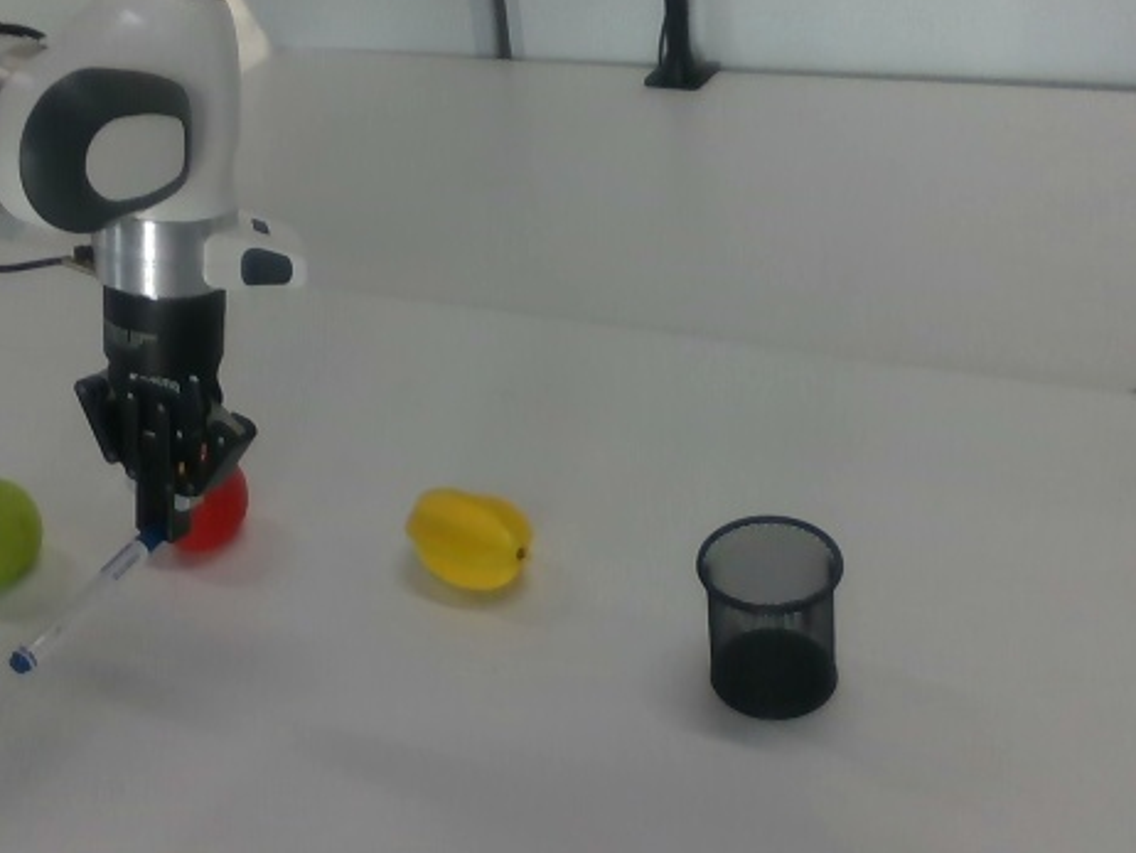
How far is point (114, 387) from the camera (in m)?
0.969
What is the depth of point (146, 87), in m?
0.807
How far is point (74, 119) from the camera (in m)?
0.773
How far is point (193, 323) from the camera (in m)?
0.912
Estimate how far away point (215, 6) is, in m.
0.849
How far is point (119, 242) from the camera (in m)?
0.881
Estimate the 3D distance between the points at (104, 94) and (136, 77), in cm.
3.1
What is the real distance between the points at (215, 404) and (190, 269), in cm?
9.6
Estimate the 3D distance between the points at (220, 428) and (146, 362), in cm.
6.1
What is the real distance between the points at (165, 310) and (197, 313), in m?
0.020
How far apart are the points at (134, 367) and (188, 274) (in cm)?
7.2
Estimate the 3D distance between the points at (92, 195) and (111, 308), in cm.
13.5
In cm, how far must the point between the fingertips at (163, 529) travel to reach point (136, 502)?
2.7
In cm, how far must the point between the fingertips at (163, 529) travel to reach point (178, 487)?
5.1
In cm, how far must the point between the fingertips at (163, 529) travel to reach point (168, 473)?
5.5
